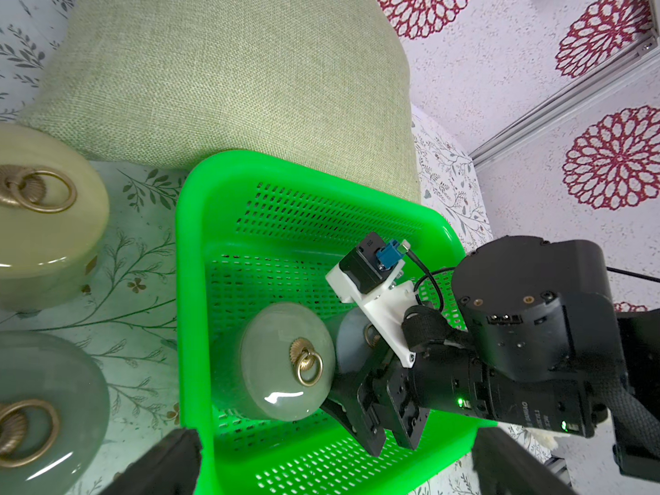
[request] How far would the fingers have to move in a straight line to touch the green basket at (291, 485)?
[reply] 180 millimetres
